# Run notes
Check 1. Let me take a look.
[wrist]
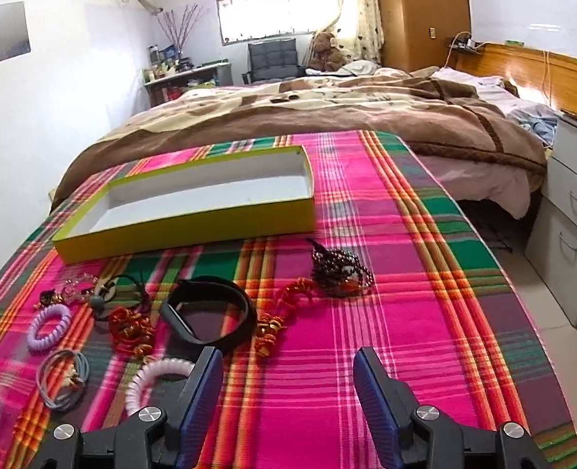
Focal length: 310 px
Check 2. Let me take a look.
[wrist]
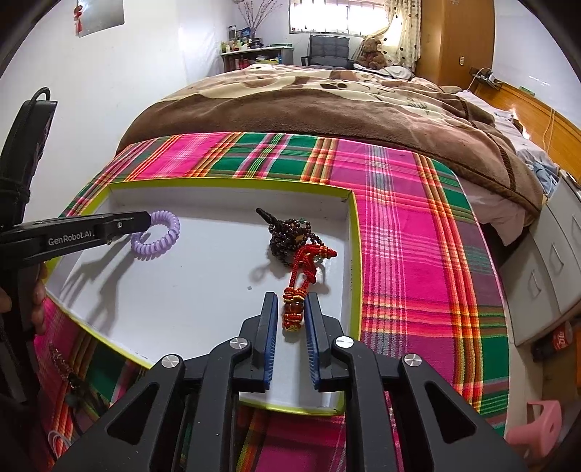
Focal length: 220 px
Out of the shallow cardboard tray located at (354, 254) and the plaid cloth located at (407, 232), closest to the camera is the shallow cardboard tray.
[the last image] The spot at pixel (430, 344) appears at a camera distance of 11.4 cm.
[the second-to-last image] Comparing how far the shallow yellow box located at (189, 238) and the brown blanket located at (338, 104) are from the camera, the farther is the brown blanket.
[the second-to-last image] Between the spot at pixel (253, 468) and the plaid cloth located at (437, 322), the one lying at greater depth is the plaid cloth located at (437, 322).
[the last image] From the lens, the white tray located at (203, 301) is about 14.1 cm away.
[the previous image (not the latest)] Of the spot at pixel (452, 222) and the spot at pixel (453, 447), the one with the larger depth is the spot at pixel (452, 222).
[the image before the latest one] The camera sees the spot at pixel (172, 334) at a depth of 18.2 cm.
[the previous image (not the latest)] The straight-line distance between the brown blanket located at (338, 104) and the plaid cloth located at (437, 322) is 100.3 cm.
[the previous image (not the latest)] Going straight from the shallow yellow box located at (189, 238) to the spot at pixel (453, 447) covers 24.9 cm.
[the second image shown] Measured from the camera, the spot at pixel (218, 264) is 16.0 cm away.
